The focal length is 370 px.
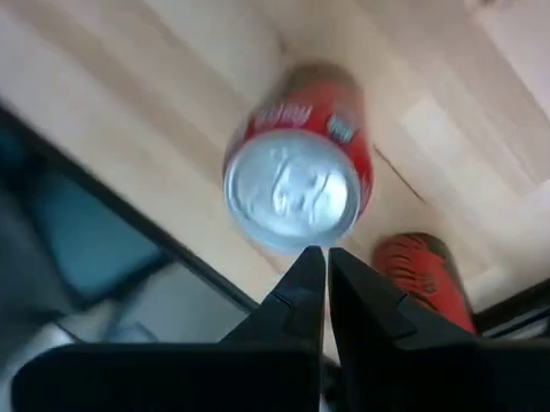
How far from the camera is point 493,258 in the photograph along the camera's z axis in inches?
10.95

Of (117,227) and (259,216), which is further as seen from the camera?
(117,227)

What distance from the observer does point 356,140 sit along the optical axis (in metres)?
0.14

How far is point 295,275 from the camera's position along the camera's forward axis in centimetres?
8.4

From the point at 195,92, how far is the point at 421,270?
7.65 inches

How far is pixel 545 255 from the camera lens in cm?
26.8

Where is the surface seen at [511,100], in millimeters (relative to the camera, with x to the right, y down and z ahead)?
(146, -66, 219)

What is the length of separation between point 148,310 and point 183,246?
94 millimetres

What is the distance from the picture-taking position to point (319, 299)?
7.2 centimetres

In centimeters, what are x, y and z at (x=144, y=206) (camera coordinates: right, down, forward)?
(-10.9, 0.0, 31.9)

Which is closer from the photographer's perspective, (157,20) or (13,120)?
(157,20)

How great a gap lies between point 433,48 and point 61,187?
30.6 cm

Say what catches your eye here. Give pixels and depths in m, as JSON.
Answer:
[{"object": "red can", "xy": [298, 173], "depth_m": 0.139}]

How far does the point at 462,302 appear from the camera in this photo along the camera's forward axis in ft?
0.74

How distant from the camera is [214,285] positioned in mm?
347

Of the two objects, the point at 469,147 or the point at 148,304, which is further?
the point at 148,304

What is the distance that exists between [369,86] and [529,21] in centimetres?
9.4

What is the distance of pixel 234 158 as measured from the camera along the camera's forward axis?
0.469 ft
